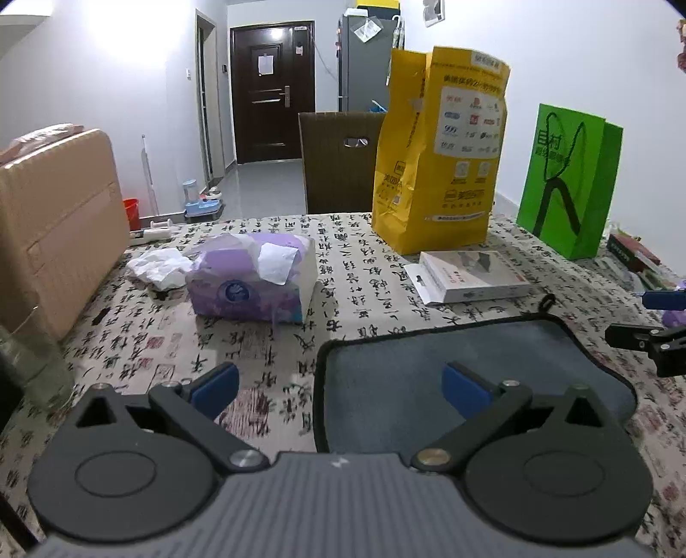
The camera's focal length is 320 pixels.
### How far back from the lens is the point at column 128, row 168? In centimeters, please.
roughly 214.8 centimeters

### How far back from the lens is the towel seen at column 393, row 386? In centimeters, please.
roughly 25.4 centimeters

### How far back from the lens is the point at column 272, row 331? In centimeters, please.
roughly 33.3 centimeters

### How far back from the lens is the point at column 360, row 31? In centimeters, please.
roughly 217.4 centimeters

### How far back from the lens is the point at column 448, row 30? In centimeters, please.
roughly 142.8 centimeters

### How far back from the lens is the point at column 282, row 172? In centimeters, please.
roughly 376.4 centimeters

